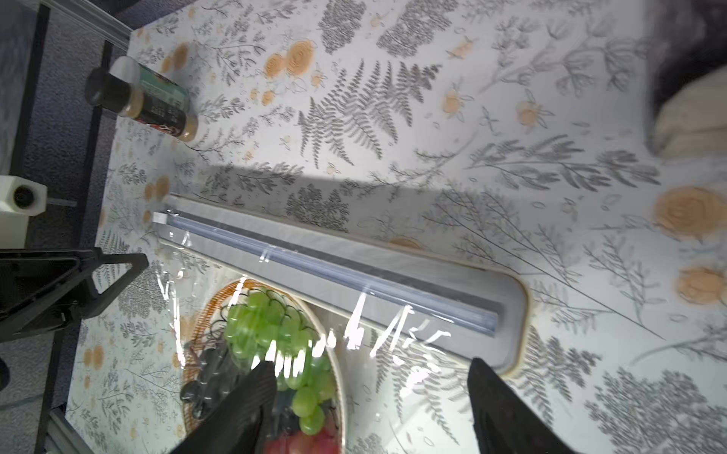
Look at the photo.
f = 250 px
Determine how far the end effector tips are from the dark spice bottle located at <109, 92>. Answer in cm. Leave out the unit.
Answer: 40.0
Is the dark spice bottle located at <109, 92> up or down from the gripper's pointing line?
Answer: up
